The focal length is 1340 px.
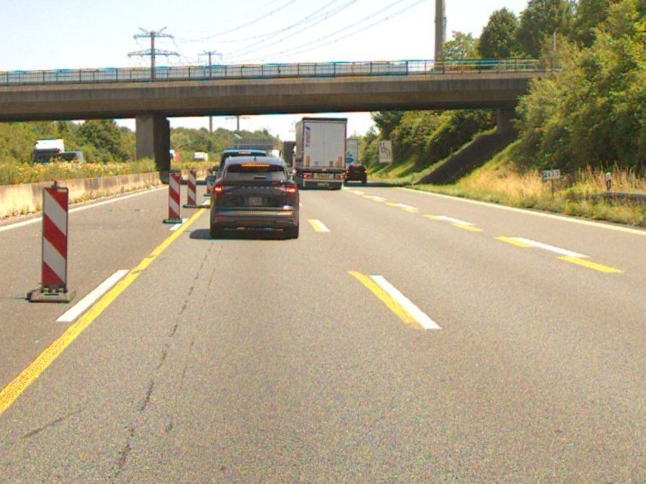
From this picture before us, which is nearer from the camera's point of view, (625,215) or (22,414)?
(22,414)

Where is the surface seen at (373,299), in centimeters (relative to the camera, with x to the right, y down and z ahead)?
(56, 61, 1520)

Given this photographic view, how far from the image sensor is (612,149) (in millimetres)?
54592

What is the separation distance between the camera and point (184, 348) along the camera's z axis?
36.0ft

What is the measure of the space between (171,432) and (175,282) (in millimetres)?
9405

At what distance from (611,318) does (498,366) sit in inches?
149

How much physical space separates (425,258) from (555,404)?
1293cm

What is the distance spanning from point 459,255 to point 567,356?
1170cm

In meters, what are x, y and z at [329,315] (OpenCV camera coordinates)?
(0.06, 0.70, 13.44)

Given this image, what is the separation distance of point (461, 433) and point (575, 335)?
4.85 metres

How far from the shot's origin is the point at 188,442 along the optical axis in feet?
24.3

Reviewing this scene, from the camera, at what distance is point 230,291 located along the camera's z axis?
1572 cm

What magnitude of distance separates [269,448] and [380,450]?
595 mm

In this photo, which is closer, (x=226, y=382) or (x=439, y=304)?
(x=226, y=382)

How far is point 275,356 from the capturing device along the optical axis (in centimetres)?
1062

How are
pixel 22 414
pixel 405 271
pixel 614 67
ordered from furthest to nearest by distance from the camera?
pixel 614 67 → pixel 405 271 → pixel 22 414

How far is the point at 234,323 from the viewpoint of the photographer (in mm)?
12650

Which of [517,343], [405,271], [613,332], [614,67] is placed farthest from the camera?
[614,67]

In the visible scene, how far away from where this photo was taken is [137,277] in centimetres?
1760

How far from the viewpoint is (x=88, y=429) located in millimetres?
7657

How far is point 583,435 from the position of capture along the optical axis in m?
7.71

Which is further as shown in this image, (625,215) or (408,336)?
(625,215)

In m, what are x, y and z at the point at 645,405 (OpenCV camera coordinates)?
(2.08, 1.00, 8.81)
